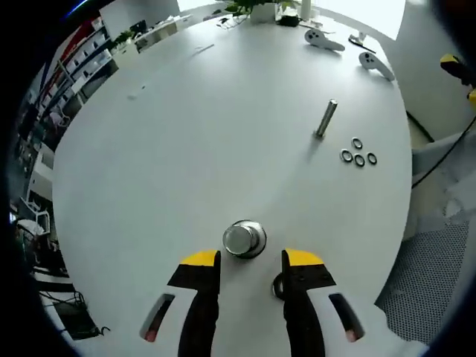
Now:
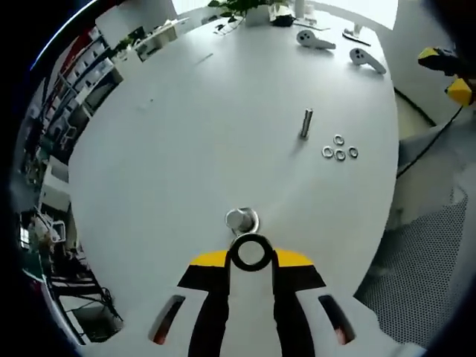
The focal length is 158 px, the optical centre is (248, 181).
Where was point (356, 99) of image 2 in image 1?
[368, 103]
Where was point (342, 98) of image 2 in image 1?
[354, 100]
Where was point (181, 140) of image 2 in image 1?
[170, 132]
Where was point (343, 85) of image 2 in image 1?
[354, 88]
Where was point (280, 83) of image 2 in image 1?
[288, 79]
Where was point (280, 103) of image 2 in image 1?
[289, 97]
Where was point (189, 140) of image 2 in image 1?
[180, 133]
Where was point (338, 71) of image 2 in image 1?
[346, 74]
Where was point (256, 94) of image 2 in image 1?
[262, 87]
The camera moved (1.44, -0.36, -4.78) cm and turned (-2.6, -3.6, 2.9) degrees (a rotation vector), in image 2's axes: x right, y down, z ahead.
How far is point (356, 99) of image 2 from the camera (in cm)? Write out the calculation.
In image 1: (368, 103)
Lens distortion: too large to triangulate
Depth ≈ 24.1 cm
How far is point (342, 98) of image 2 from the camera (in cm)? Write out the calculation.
In image 1: (354, 100)
Lens distortion: too large to triangulate
Depth ≈ 24.5 cm
